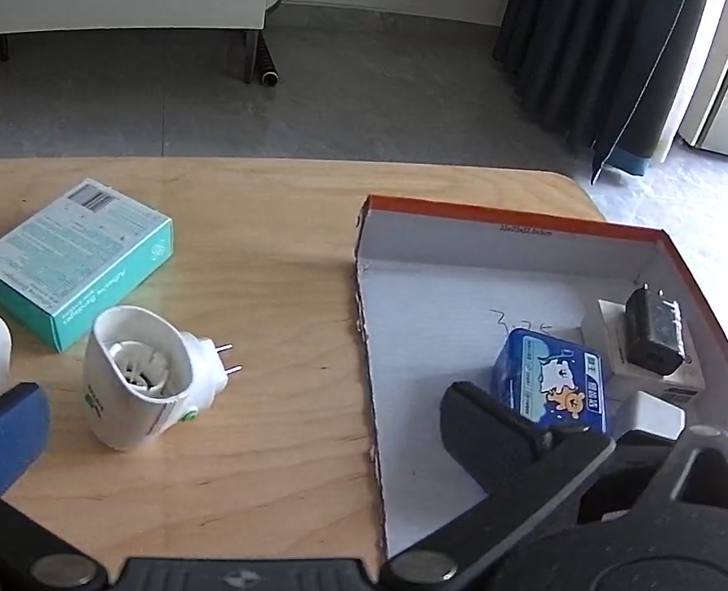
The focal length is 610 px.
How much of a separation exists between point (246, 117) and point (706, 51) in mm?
1096

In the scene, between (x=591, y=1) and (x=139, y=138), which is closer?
(x=139, y=138)

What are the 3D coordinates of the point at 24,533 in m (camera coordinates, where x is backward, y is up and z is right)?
(-0.061, -0.030, -0.040)

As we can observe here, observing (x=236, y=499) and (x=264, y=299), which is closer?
(x=236, y=499)

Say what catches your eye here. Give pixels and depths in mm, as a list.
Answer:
- blue tin [556, 383]: 304 mm
- orange-rimmed cardboard box [511, 224]: 380 mm
- teal box [74, 260]: 298 mm

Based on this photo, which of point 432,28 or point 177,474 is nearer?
point 177,474

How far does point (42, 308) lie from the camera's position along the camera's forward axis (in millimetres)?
271

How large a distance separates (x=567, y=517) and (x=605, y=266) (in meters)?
0.365

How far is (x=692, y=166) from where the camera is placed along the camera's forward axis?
151.4 centimetres

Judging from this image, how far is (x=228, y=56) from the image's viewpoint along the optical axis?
54.16 inches

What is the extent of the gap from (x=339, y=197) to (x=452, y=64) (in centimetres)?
131.1

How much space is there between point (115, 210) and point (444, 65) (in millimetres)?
1412

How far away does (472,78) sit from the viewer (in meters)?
1.542

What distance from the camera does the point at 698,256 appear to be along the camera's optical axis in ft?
3.959

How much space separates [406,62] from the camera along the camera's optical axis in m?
1.537

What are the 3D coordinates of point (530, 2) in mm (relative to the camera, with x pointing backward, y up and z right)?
(-1418, 739, 461)

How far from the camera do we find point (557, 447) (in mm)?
95

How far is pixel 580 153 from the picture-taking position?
1365mm
